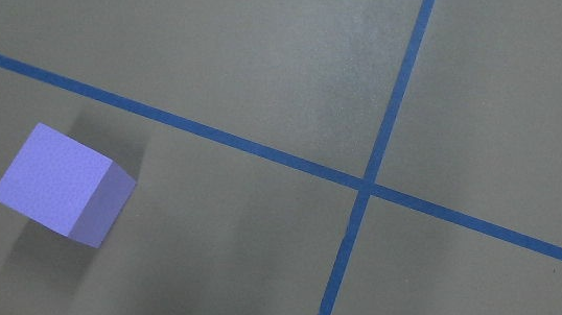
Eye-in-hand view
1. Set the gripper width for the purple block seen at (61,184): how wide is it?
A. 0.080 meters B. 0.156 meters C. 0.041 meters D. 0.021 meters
A.
